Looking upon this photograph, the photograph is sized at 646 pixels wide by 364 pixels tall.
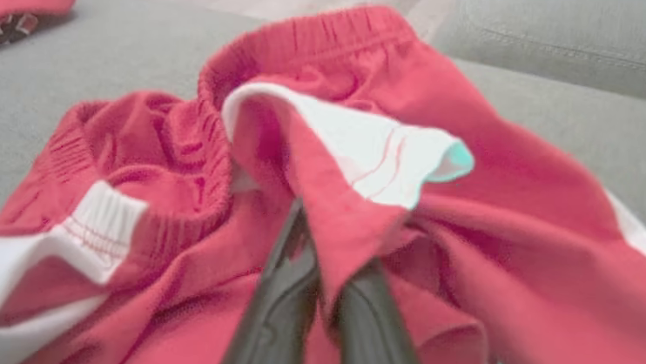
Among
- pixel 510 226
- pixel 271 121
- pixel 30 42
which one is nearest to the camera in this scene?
pixel 510 226

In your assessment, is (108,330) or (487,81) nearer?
(108,330)

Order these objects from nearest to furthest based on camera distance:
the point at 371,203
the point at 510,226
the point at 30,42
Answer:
the point at 371,203
the point at 510,226
the point at 30,42

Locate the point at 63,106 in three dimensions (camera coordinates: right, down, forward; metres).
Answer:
(-0.157, -0.046, 0.255)

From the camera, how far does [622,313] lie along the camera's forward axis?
93 mm

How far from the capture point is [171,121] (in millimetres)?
164

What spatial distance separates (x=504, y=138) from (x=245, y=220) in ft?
0.27

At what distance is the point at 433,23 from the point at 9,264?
1221mm

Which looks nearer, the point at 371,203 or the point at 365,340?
the point at 365,340

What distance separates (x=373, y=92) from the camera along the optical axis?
13.5 cm

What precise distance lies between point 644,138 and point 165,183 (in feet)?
0.76

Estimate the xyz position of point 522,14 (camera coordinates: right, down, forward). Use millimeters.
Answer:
(196, -165, 416)

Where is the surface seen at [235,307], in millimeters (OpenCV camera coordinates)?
(-24, 35, 120)

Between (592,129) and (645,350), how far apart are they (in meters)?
0.17

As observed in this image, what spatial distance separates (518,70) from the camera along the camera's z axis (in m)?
0.41

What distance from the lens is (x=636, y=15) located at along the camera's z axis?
0.38 meters

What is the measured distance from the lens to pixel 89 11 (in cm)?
38.2

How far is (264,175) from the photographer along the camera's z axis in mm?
132

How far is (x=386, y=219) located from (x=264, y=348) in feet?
0.10

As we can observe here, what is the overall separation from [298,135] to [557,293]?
73mm

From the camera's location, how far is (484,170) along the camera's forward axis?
129 millimetres

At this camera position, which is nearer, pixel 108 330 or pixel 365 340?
pixel 365 340

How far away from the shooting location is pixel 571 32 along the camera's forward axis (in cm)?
39.1
